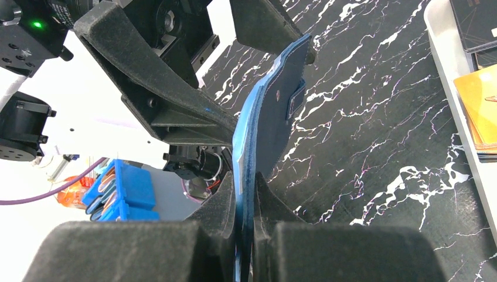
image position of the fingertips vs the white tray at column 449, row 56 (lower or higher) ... lower
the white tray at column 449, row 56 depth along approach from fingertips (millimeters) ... 233
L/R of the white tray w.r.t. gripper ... right
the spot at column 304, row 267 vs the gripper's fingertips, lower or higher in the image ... lower
